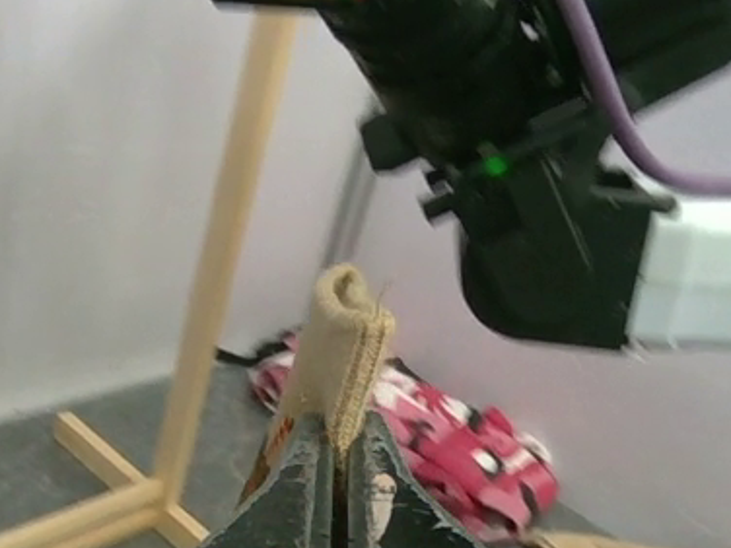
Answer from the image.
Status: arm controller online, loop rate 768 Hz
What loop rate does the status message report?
The reported loop rate is 768 Hz.

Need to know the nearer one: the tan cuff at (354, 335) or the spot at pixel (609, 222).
the tan cuff at (354, 335)

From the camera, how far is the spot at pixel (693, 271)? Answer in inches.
11.5 inches

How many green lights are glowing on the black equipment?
One

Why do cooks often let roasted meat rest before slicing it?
Resting helps the meat keep more of its juices when it is cut.

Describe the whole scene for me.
A gripper at the bottom of the view holds a piece of tan fabric, with black equipment hanging overhead and a purple cable running beside it. Behind them, a pink patterned item lies on a grey floor against pale walls. A light wooden stand is on the left.

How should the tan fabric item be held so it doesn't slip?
Firmly, by its thick folded edge

